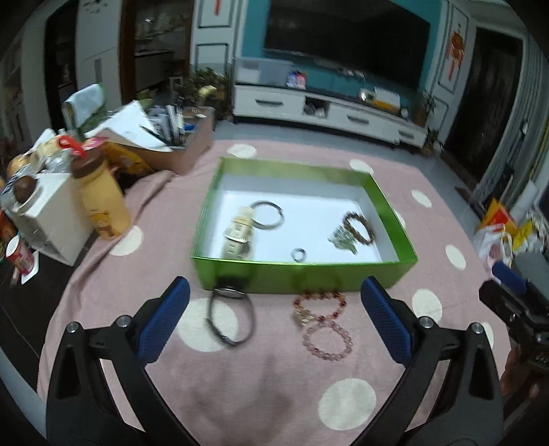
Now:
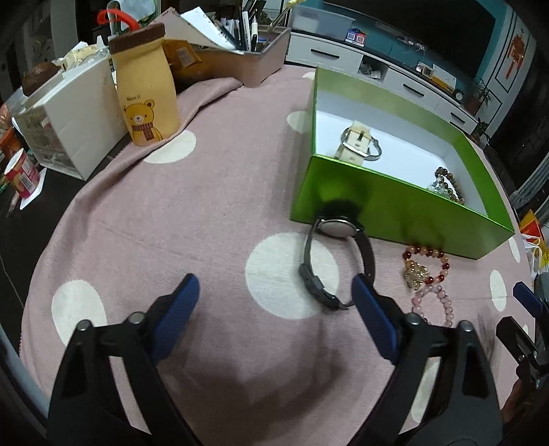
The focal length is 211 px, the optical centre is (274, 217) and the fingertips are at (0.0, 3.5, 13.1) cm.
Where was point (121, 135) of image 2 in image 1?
[91, 230]
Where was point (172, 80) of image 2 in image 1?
[119, 190]
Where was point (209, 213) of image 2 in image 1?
[153, 289]
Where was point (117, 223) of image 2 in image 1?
[99, 298]
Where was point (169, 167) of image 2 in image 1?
[126, 258]
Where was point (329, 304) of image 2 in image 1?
[229, 342]
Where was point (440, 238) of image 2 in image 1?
[336, 281]
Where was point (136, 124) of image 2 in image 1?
[100, 226]
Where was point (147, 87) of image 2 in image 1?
[102, 201]
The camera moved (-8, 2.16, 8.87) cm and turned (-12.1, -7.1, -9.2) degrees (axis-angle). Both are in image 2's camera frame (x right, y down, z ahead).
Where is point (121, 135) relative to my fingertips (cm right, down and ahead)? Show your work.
Match in image 1: (91, 230)
Lens distortion: too large to triangulate
Depth by eye ≈ 21.1 cm
Right of the camera ≈ -20.3 cm
Down from the camera ≈ -10.9 cm
From the fingertips = (right, down, depth) − fingertips = (-20.3, -10.9, 21.1) − (0.0, 3.5, 13.1) = (-20.3, -14.4, 8.0) cm
Between the fingers? no
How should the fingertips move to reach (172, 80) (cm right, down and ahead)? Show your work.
Match in image 1: (119, 190)
Lens distortion: too large to triangulate
Depth by eye ≈ 18.4 cm
Right of the camera ≈ -11.7 cm
Down from the camera ≈ -15.7 cm
From the fingertips = (right, down, depth) − fingertips = (-11.7, -15.7, 18.4) − (0.0, 3.5, 13.1) = (-11.7, -19.2, 5.3) cm
Between the fingers? no
